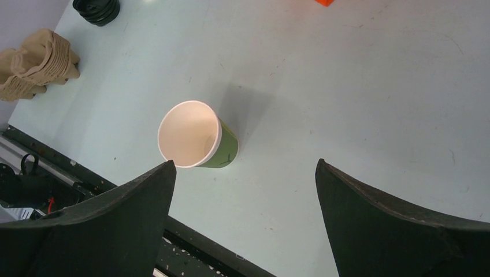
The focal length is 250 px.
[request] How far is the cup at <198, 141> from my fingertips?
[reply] approximately 10.6 in
